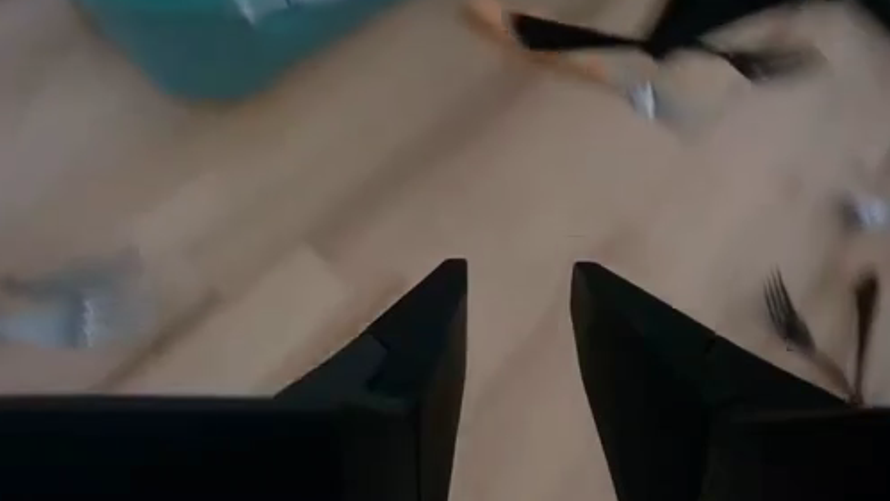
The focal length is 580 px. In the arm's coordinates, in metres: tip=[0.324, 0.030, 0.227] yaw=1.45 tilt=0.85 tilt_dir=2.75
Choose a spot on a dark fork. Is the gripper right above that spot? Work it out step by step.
Dark fork: pixel (791, 328)
Going straight down, the gripper lands at: (367, 415)
Gap right in the picture ≈ 0.287 m
Gap up in the picture ≈ 0.062 m
Picture right, in the arm's axes = (cos(yaw), sin(yaw)) = (cos(1.45), sin(1.45)) = (0.121, 0.993)
Picture up, in the arm's axes = (-sin(yaw), cos(yaw)) = (-0.993, 0.121)
Move = gap right × picture right + gap up × picture up = 0.287 × (0.121, 0.993) + 0.062 × (-0.993, 0.121) = (-0.027, 0.292) m
Target = tip + move = (0.324, 0.030) + (-0.027, 0.292) = (0.297, 0.322) m
Length of the move = √((-0.027)² + 0.292²) = 0.293 m
Lined up (within 0.02 m)? 0.293 ≥ 0.02, so no
